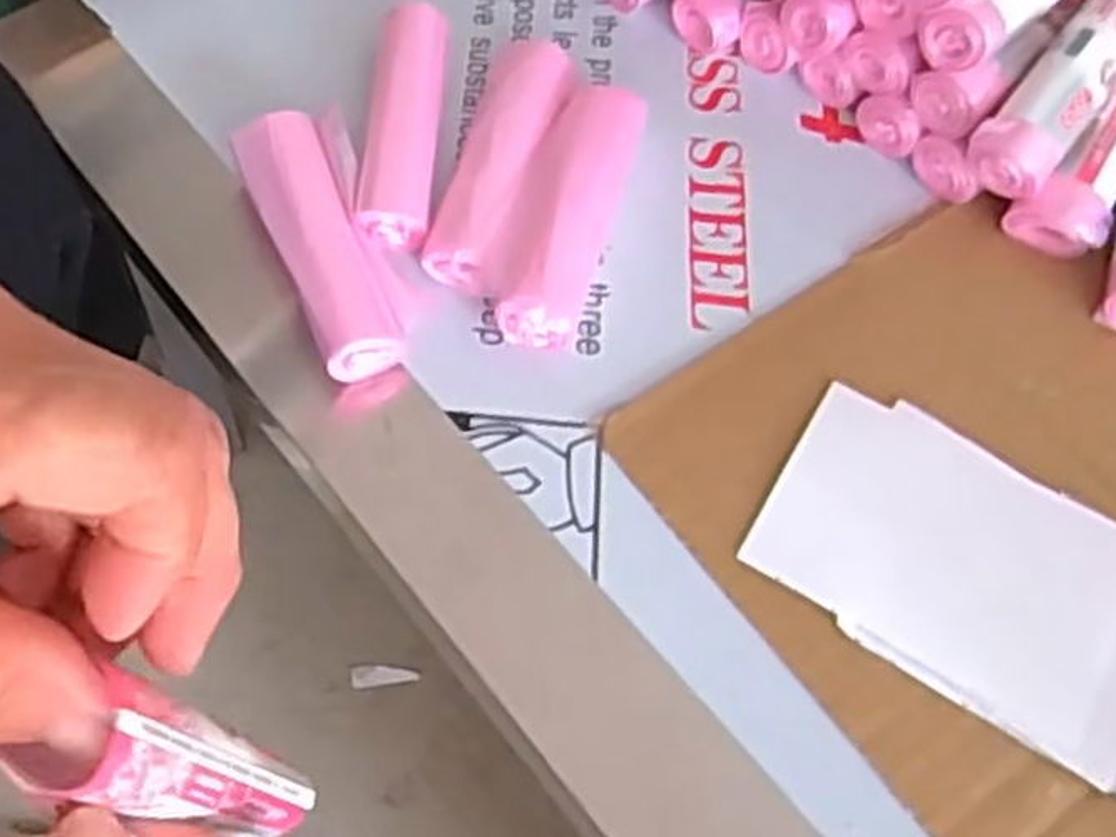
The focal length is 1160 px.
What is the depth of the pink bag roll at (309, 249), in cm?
45.2
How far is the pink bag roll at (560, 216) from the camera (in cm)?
45.8
